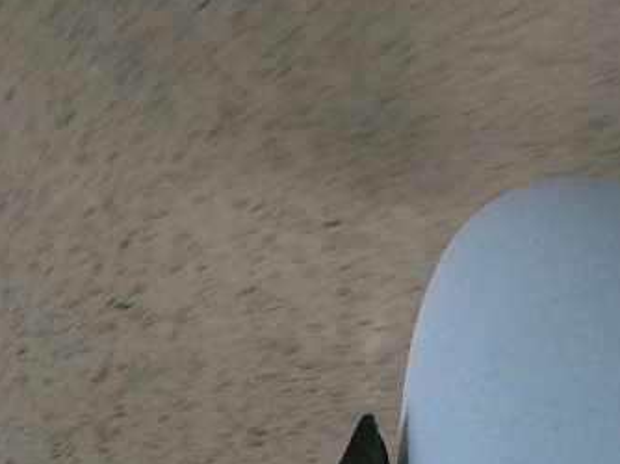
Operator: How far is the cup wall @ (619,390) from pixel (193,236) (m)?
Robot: About 0.176 m
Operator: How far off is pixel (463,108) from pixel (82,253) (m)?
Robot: About 0.126 m
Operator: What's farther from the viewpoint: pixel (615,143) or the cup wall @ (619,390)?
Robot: Pixel (615,143)
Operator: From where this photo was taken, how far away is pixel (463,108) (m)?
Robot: About 0.233 m
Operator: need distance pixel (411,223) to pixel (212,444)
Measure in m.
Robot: About 0.093 m
